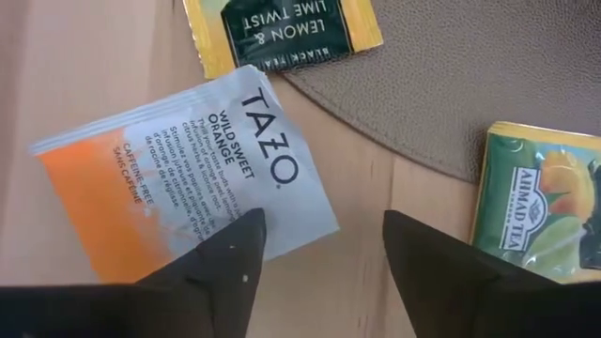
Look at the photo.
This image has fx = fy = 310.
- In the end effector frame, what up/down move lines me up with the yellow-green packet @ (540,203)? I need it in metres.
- 0.005 m up.
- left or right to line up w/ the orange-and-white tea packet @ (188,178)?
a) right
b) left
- b
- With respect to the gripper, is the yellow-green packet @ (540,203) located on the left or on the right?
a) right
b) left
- a
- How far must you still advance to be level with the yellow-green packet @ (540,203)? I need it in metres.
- 0.005 m.
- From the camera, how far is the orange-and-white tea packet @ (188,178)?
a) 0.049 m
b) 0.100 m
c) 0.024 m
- b
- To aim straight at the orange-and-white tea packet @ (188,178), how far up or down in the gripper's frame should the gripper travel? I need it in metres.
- 0.018 m up.
